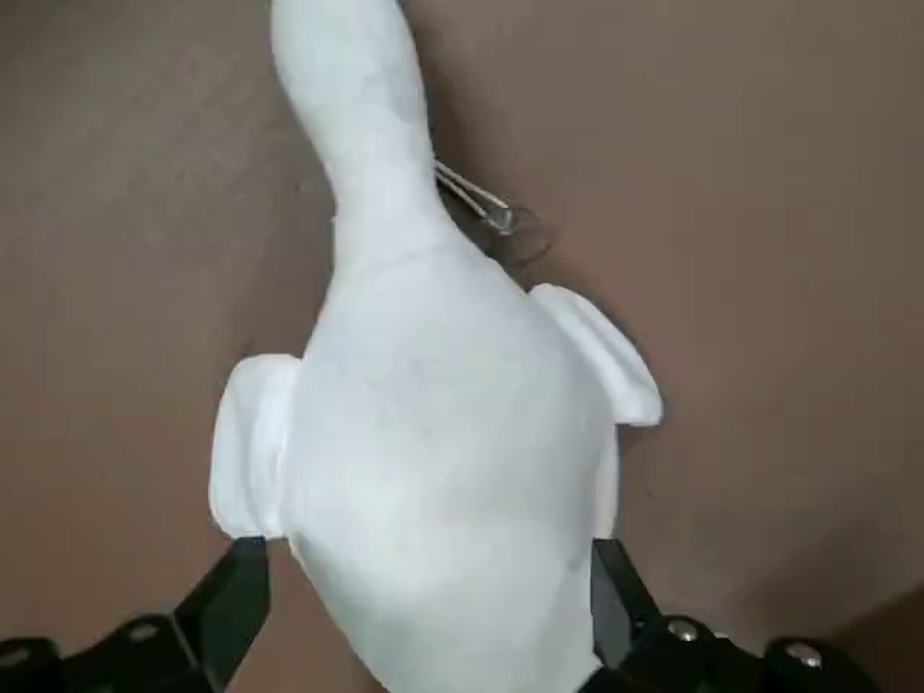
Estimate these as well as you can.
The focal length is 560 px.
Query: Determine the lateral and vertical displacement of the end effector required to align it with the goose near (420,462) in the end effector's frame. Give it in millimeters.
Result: 3 millimeters left and 23 millimeters up.
